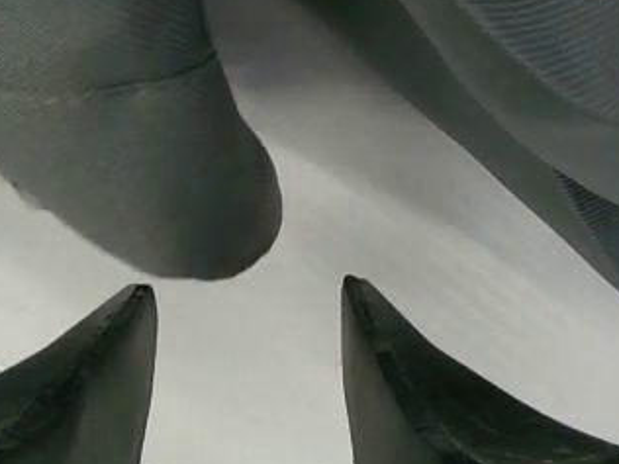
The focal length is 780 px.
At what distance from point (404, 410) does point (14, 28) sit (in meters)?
0.061

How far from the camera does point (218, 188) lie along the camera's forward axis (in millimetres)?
107

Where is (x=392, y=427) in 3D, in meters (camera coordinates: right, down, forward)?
(0.008, 0.020, 0.081)

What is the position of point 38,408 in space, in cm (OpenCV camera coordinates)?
(-3.0, 2.0, 8.6)

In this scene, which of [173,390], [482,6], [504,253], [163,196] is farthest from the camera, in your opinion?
[173,390]

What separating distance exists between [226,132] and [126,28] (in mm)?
22

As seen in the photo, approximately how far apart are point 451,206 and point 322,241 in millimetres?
36

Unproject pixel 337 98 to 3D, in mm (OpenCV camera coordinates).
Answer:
(7, -32, 183)

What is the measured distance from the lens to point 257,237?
0.120 metres

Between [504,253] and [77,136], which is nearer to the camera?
[77,136]

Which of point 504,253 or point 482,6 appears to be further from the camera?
point 504,253

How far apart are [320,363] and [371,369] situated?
0.424ft

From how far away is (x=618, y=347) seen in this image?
197mm

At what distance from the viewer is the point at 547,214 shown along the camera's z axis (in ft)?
0.523

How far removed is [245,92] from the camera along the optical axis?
0.190 m

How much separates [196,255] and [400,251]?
0.096m

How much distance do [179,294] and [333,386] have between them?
0.176 feet

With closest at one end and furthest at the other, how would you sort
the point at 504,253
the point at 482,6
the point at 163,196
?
the point at 482,6, the point at 163,196, the point at 504,253

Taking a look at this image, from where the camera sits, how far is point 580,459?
6.3 cm

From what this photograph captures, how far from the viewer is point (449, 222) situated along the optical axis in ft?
0.630

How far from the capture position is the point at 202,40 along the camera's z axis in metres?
0.097

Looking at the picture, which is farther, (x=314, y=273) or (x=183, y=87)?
(x=314, y=273)

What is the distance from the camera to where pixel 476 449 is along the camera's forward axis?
72 mm
